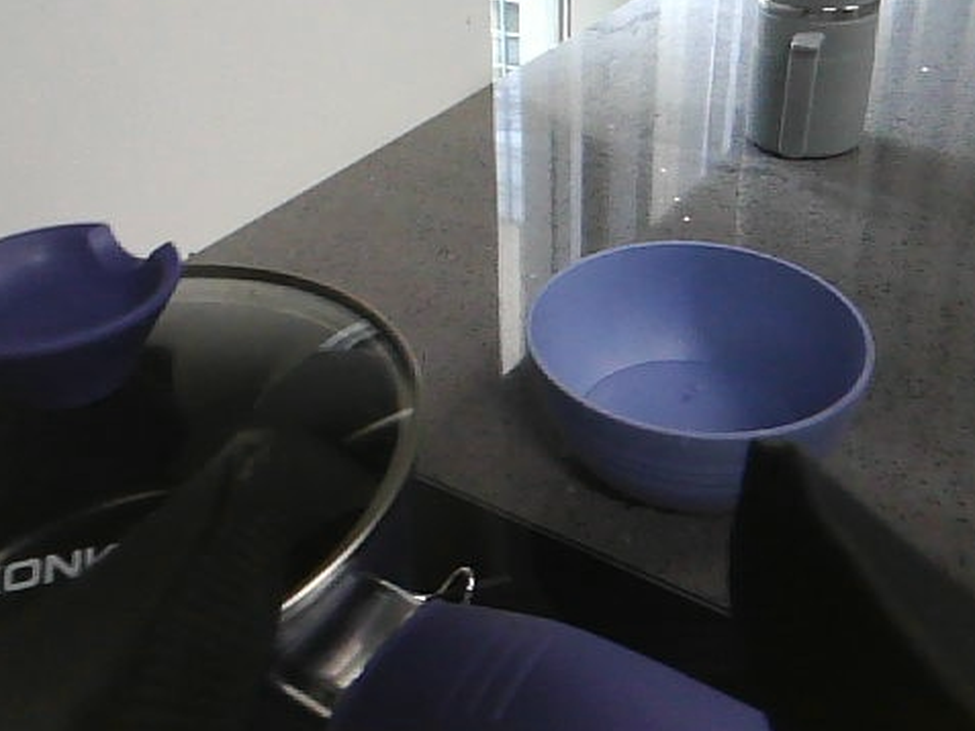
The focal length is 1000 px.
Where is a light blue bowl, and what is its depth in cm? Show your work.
Pixel: (681, 352)
Endpoints: (562, 430), (840, 292)
Size in the image = sqrt((840 - 562)**2 + (430 - 292)**2) = 310 px
Physical size ~ 14.3 cm
Distance = focal length * physical size / size in the image = 1000 * 14.3 / 310 = 46.1 cm
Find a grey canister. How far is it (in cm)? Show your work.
Pixel: (816, 21)
Endpoints: (753, 49), (871, 62)
Size in the image = sqrt((871 - 753)**2 + (62 - 49)**2) = 119 px
Physical size ~ 8.1 cm
Distance = focal length * physical size / size in the image = 1000 * 8.1 / 119 = 68.1 cm
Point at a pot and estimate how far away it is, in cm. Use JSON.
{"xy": [258, 440], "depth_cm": 10.3}
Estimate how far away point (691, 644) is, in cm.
37.0
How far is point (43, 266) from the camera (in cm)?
25.6
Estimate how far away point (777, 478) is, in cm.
9.9
